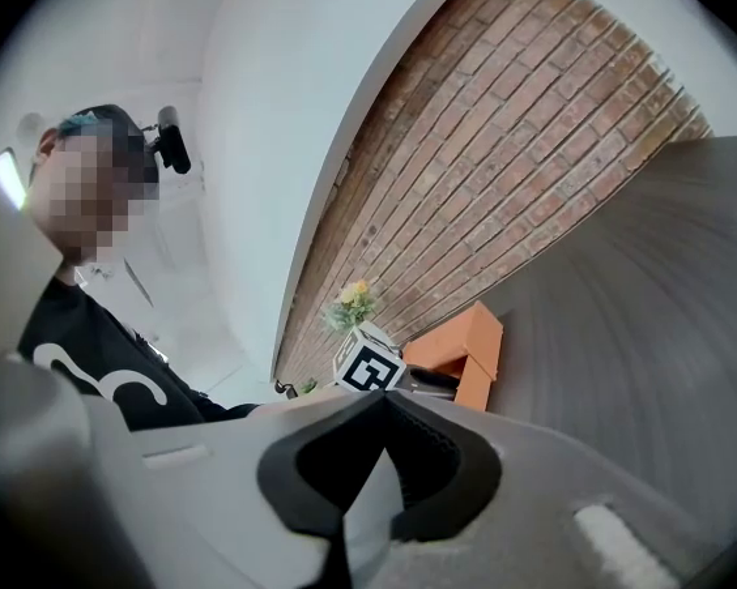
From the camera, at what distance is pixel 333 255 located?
0.978m

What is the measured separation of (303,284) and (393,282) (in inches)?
28.08

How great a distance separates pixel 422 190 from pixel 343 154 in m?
0.307

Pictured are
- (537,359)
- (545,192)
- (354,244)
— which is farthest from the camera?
(354,244)

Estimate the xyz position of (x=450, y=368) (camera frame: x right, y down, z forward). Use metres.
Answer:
(0.146, 0.135, 0.324)

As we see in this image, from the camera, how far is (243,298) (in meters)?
1.962

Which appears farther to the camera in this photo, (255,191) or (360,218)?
(255,191)

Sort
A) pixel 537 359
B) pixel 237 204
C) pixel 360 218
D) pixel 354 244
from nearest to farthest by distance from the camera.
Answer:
1. pixel 537 359
2. pixel 360 218
3. pixel 354 244
4. pixel 237 204

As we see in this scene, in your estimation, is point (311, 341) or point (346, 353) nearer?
point (346, 353)

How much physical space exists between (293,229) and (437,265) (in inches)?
25.30

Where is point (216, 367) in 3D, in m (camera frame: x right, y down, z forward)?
(-3.368, 1.582, 3.651)

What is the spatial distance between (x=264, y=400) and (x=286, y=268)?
164.85 inches

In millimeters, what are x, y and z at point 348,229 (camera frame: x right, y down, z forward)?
(-91, -286, 840)

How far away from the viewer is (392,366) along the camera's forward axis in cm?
22.2

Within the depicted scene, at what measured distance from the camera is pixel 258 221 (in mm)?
1024

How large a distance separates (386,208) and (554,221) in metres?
0.543

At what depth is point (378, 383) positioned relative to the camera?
220 millimetres

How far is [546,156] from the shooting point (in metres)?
0.321

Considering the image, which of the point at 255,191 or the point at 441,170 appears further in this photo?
the point at 255,191

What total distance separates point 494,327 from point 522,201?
371 millimetres

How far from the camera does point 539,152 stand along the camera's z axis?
329mm

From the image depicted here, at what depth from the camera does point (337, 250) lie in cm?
94.4

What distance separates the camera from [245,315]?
90.67 inches
